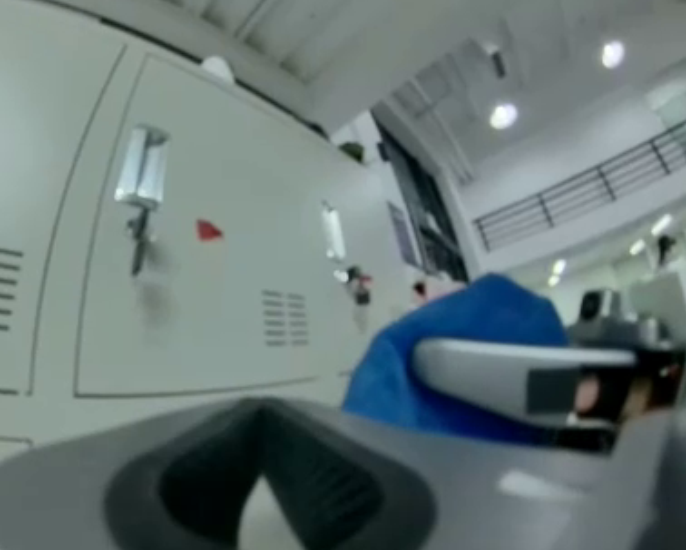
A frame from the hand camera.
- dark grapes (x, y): Not in this picture.
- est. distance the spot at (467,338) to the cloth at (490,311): 20 millimeters.
